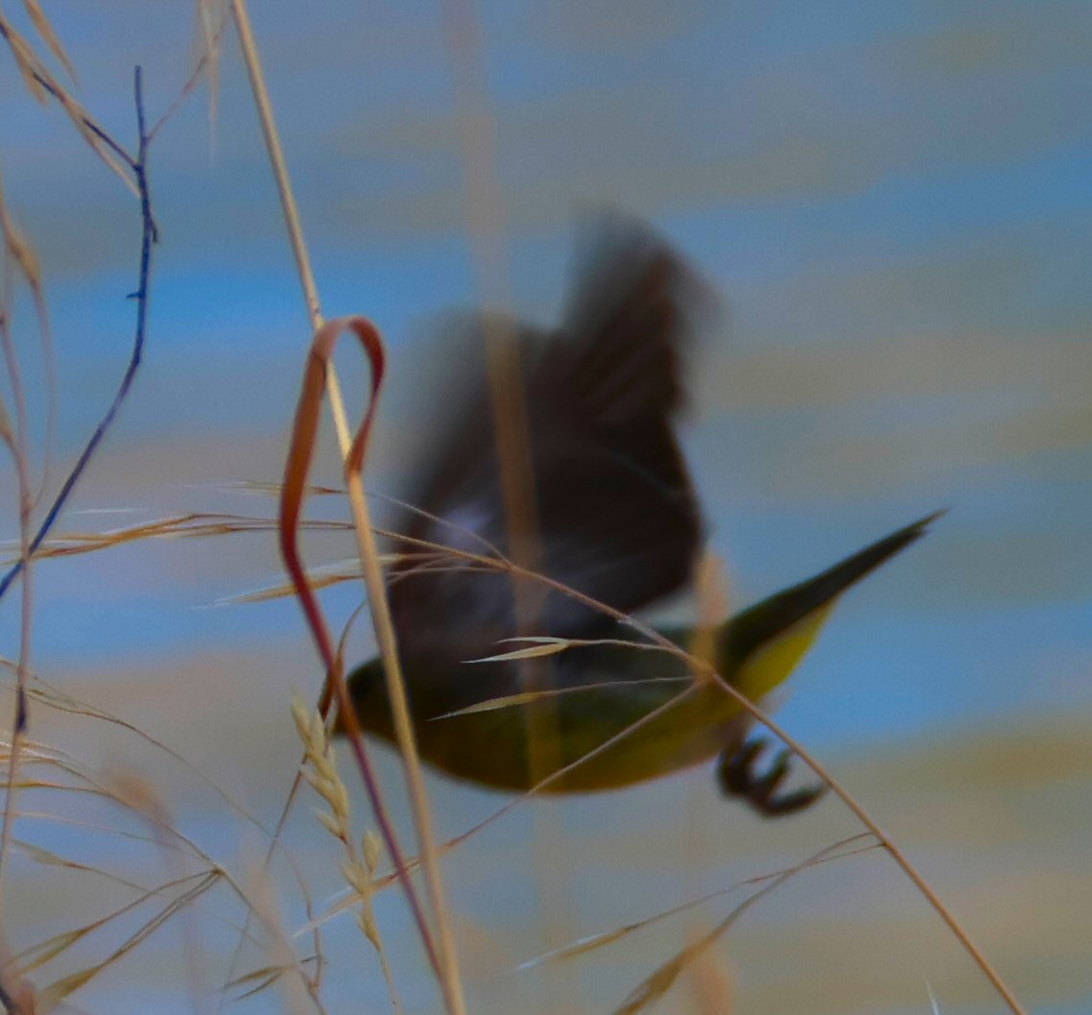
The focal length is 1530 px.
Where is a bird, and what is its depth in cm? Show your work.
Pixel: (593, 557)
Endpoints: (580, 789), (598, 216)
Size in pixels = √((598 - 580)² + (789 - 216)²) = 573 px
Physical size ≈ 11.0 cm
Distance from the camera = focal length × physical size / size in pixels = 1530 × 11.0 / 573 = 29.4 cm
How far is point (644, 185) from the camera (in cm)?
29.4
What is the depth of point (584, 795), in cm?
29.7
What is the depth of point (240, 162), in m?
0.294
